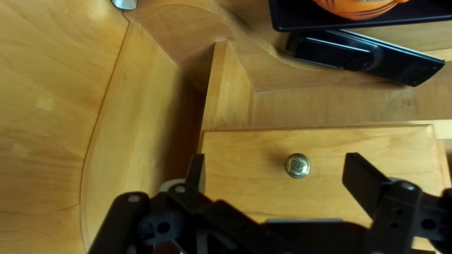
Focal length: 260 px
If this image were projected onto a thin screen and watched from in front of the screen, would the round metal knob located at (297,166) appear to the right or left of the curved side panel located at (116,147)?
(1) left (2) right
(2)
If this photo were printed on thin paper and viewed through the back against a light, would the round metal knob located at (297,166) appear to the right or left of the curved side panel located at (116,147)?
(1) left (2) right
(1)
